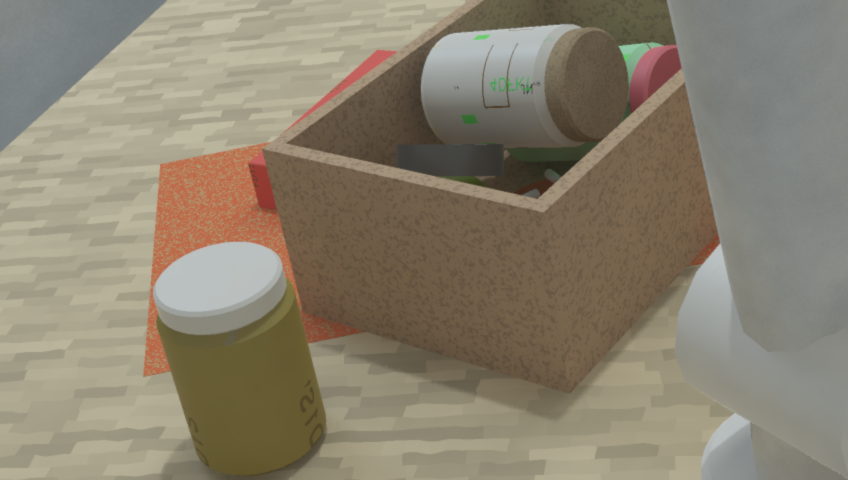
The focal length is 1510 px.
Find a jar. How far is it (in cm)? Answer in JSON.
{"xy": [239, 358], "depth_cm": 78.7}
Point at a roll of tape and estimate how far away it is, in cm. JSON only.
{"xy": [451, 159], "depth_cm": 89.2}
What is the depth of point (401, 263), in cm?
87.9
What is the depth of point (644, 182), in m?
0.870
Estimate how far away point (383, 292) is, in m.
0.903
